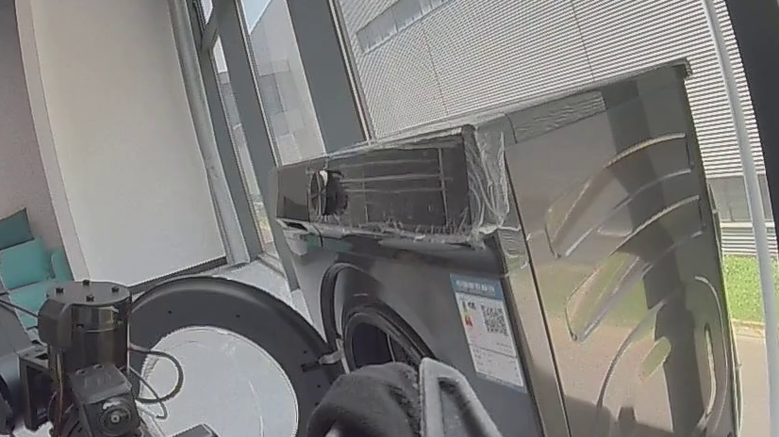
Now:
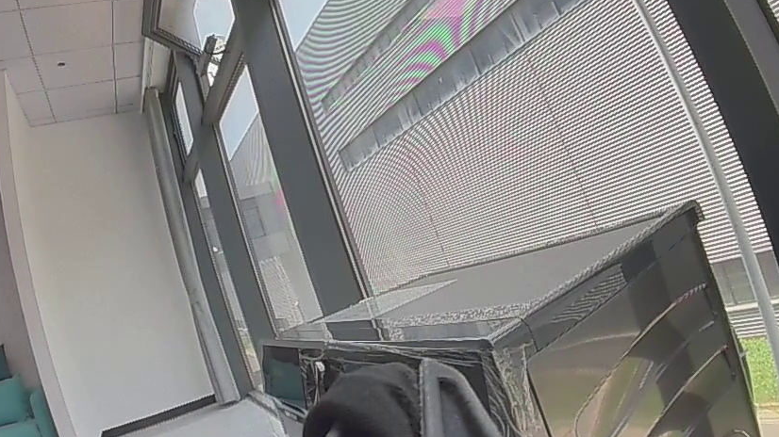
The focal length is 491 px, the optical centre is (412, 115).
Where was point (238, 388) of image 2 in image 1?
[248, 252]
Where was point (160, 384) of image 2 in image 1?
[175, 246]
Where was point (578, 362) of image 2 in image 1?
[554, 166]
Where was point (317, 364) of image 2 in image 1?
[321, 175]
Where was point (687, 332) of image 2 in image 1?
[662, 172]
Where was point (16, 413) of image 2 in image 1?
[38, 273]
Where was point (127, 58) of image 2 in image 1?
out of view
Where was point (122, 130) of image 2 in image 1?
out of view
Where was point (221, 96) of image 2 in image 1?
out of view
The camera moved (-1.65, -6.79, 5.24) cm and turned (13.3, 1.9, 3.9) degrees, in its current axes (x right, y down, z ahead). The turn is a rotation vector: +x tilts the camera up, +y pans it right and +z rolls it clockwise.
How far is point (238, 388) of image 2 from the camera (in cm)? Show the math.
Match in image 1: (248, 252)
Lens distortion: too large to triangulate
Depth by eye: about 389.3 cm
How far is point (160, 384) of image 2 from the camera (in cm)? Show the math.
Match in image 1: (175, 246)
Lens distortion: too large to triangulate
Depth by eye: about 365.9 cm
